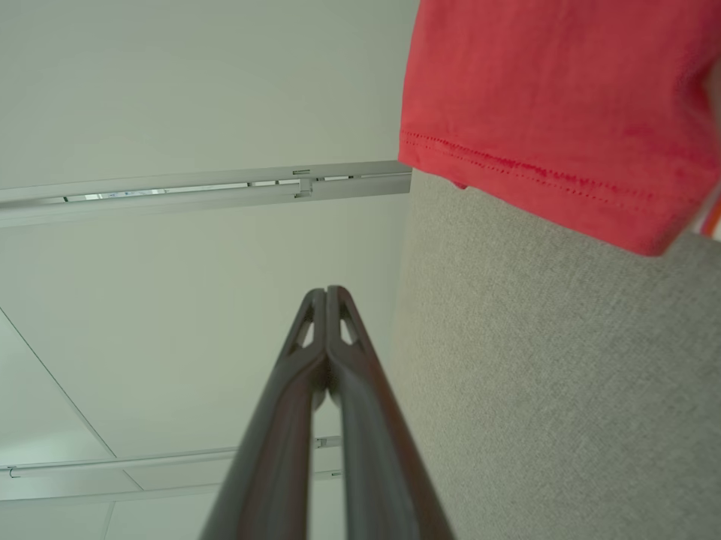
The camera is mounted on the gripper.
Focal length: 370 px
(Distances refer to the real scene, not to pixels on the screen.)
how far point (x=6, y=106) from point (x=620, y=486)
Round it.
In the real scene, point (x=6, y=106) and point (x=620, y=486) are separated by 86 centimetres, point to point.
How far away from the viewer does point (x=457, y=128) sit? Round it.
Seen from the camera, point (x=457, y=128) lies at a depth of 17 centimetres.
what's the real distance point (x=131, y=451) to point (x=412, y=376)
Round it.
The Euclidean distance from point (x=131, y=451) to point (x=412, y=376) measures 98 centimetres.
